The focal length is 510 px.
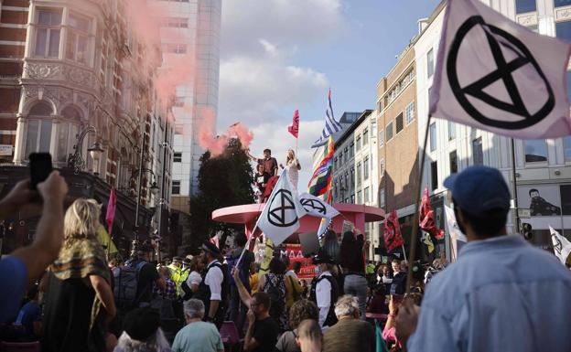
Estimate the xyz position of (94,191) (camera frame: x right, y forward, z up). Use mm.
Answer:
(-8362, 22156, -682)

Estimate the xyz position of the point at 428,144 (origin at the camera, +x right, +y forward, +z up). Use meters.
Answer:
(11.54, 40.75, 2.51)

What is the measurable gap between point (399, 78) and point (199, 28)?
1402 inches

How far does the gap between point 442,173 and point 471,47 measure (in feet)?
113

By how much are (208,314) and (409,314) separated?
20.8 feet

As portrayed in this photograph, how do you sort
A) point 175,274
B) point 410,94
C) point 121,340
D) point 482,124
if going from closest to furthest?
point 482,124, point 121,340, point 175,274, point 410,94

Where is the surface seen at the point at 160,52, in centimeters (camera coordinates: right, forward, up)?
(-934, 3781, 924)

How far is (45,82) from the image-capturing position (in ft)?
69.9

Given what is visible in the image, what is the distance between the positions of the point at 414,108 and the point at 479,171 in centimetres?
3943

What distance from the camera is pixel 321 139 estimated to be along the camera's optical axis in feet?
85.7

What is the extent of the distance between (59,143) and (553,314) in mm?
22126

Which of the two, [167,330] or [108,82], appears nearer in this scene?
[167,330]

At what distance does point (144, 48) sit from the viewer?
34.9m

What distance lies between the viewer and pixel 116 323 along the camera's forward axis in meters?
6.32

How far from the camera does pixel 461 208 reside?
2225mm

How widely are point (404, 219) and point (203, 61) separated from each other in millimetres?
45638

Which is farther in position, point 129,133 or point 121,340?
point 129,133

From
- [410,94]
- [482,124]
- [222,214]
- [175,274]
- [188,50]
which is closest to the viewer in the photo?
[482,124]

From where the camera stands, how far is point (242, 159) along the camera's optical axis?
49.9m

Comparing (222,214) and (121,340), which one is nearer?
(121,340)

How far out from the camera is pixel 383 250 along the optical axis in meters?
26.3

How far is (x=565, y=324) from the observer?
6.62ft

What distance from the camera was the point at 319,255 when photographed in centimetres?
823
